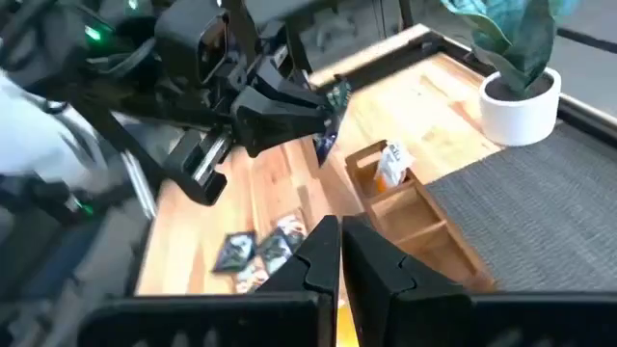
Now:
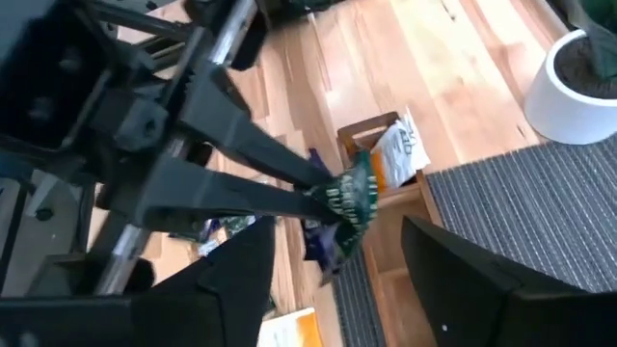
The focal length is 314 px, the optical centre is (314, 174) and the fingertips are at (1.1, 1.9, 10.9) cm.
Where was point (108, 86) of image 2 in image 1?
[224, 62]
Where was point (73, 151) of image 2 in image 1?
[207, 86]
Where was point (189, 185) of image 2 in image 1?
[258, 104]
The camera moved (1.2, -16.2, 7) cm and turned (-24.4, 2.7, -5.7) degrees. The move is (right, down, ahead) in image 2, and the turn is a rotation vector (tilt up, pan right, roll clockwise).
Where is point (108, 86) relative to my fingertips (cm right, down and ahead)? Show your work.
Match in image 1: (224, 62)
Lens distortion: small
Without the rotation = (224, 62) rotated by (24.4, -2.7, 5.7) degrees = (199, -148)
Shift in y = -148 − 86 = -234 px
Pixels from centre = -148 − 174 = -322 px
Depth = (focal length × move down − pixels from centre × move ahead) ÷ shift = (314 × (-16.2) − (-322) × 7) ÷ (-234) = (-5086.8 − (-2254)) ÷ (-234) = -2832.8 ÷ (-234) = 12.1 cm
Right of the camera ≈ -8.1 cm
Down from the camera ≈ -3.4 cm
Offset = (right, down, depth) − fingertips = (-8.1, -3.4, 12.1) − (1.1, 1.9, 10.9) = (-9.2, -5.3, 1.2) cm
Between the fingers? no
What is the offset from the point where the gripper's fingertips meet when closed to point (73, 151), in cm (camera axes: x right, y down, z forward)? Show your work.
Match in image 1: (207, 86)
Lens distortion: small
Without the rotation = (207, 86) rotated by (24.4, -2.7, 5.7) degrees = (178, -110)
Shift in y = -110 − 151 = -261 px
Pixels from centre = -110 − 174 = -284 px
Depth = (focal length × move down − pixels from centre × move ahead) ÷ shift = (314 × (-16.2) − (-284) × 7) ÷ (-261) = (-5086.8 − (-1988)) ÷ (-261) = -3098.8 ÷ (-261) = 11.9 cm
Right of the camera ≈ -9.3 cm
Down from the camera ≈ -0.9 cm
Offset = (right, down, depth) − fingertips = (-9.3, -0.9, 11.9) − (1.1, 1.9, 10.9) = (-10.4, -2.8, 1.0) cm
Between the fingers? no
